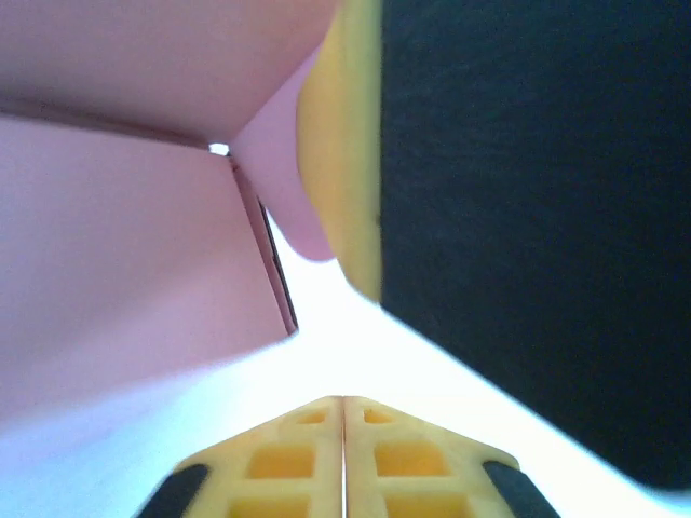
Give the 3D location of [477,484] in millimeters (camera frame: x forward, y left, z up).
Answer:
(58, -19, -31)

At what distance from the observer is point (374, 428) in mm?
74

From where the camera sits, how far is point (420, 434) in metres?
0.072

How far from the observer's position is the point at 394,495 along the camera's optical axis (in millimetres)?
57

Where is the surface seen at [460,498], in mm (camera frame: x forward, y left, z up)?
(57, -16, -32)

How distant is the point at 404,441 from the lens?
0.232 ft

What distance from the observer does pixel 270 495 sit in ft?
0.189

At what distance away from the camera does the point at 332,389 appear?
0.550 feet

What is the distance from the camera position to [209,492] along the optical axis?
0.056 meters

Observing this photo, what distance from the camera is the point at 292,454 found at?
71 mm

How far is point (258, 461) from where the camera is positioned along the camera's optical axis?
0.069 m
